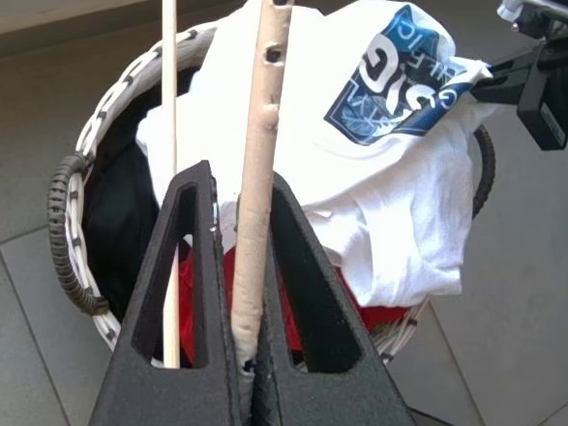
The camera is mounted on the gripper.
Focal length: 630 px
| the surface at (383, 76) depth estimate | 554 millimeters |
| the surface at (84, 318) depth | 819 millimeters |
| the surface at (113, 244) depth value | 554 millimeters |
